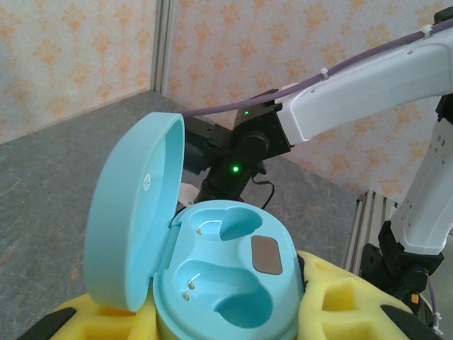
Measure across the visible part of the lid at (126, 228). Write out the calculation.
True span ≈ 4.7 cm
Opposite edges: (103, 305), (161, 113)
Apparent span = √((161 − 103)² + (305 − 113)²) = 201 px
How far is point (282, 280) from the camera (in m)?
0.072
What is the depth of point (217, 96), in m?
0.855
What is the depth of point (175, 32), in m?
0.821
